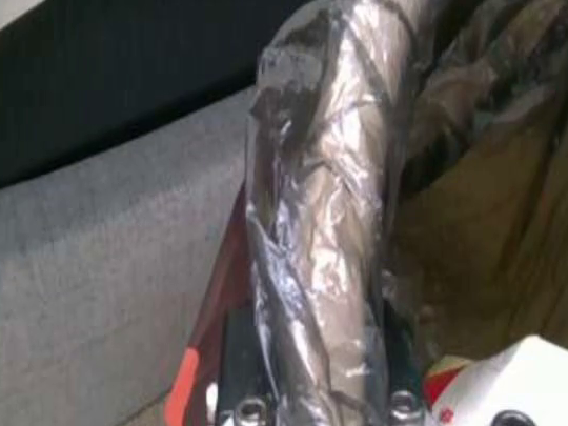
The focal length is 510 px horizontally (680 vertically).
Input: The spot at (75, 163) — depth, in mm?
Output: I'd estimate 276 millimetres.
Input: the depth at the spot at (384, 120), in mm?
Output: Roughly 114 millimetres.
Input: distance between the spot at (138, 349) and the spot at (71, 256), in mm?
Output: My estimate is 96 millimetres.
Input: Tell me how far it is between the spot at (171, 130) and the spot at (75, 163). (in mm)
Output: Just about 56 millimetres.
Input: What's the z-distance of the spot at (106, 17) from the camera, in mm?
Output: 242 millimetres, roughly.
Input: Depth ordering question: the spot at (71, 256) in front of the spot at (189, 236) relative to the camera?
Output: yes
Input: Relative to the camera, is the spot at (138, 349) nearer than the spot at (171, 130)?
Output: no
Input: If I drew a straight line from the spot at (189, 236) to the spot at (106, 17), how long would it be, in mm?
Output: approx 115 millimetres
